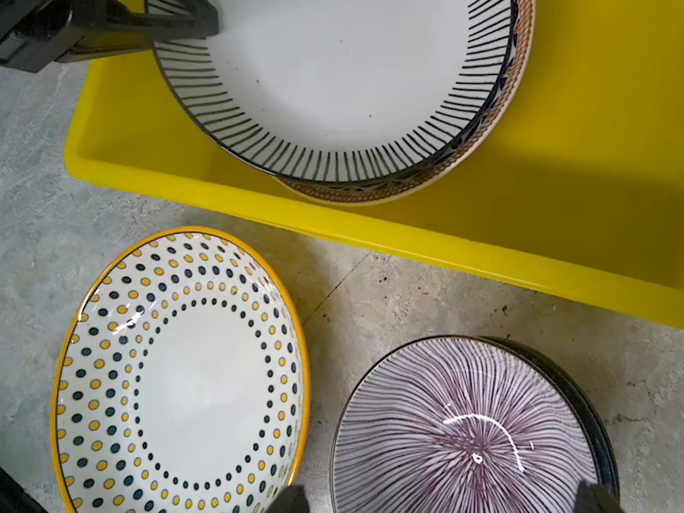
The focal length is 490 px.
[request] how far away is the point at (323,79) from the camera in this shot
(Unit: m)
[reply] 0.305 meters
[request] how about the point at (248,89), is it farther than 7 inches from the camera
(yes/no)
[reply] yes
